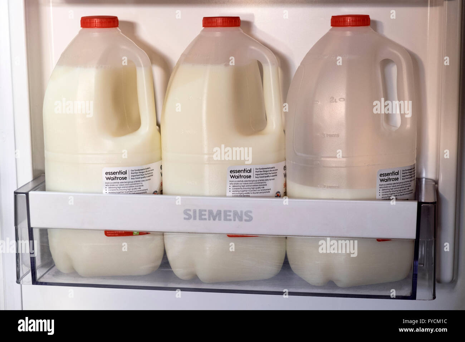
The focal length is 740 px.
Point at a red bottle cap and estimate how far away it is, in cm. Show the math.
Location: (350, 20)
Edges: (331, 21), (369, 19)
Apparent span = √((369 − 331)² + (21 − 19)²) = 38 px
True span ≈ 4.0 cm
Depth = focal length × true span / apparent span = 740 × 4.0 / 38 = 77.9 cm
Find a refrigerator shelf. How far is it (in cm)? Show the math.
Location: (262, 215)
Edges: (18, 231), (435, 241)
Apparent span = √((435 − 18)² + (241 − 231)²) = 417 px
True span ≈ 43.5 cm
Depth = focal length × true span / apparent span = 740 × 43.5 / 417 = 77.2 cm
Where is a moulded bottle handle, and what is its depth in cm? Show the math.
Location: (141, 89)
Edges: (134, 44), (146, 133)
Apparent span = √((146 − 134)² + (133 − 44)²) = 90 px
True span ≈ 9.8 cm
Depth = focal length × true span / apparent span = 740 × 9.8 / 90 = 80.6 cm
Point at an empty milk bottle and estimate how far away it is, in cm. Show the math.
Location: (351, 147)
Edges: (351, 15), (351, 285)
Apparent span = 285 − 15 = 270 px
True span ≈ 28.5 cm
Depth = focal length × true span / apparent span = 740 × 28.5 / 270 = 78.1 cm
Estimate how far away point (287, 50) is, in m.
0.850
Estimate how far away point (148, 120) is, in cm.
80.3
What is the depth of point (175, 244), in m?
0.813
